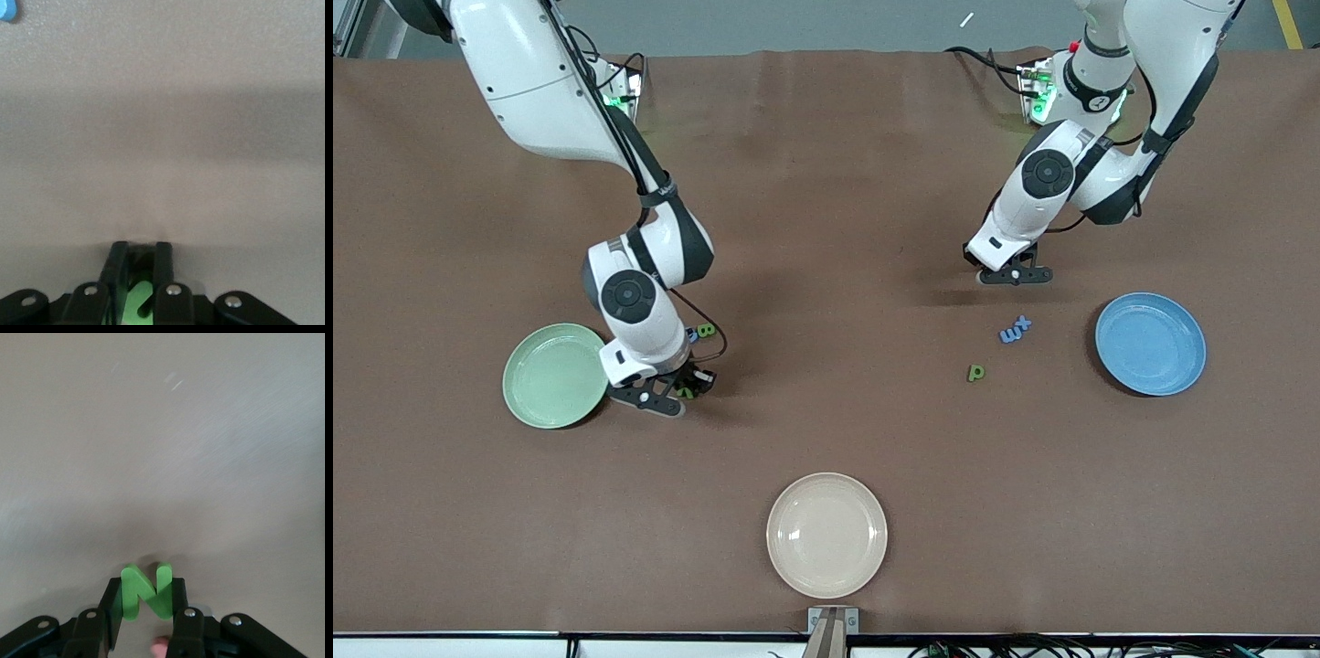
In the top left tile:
Depth to the spot at pixel (x=140, y=221), please. Measure in inches. Write numbers in words.
six inches
Compute the depth of the spot at pixel (x=106, y=127) in camera coordinates. Measure in inches. Write numbers in words.
six inches
How much distance separates the camera from the spot at pixel (x=52, y=62)? Measure in inches. Write numbers in words.
five inches
How far off is the green letter at (x=136, y=303) from whoever took this picture? Measure in inches. Write numbers in words.
six inches
How far does the green letter at (x=136, y=303) sit from the spot at pixel (x=100, y=33)? Measure in inches. Write numbers in words.
four inches
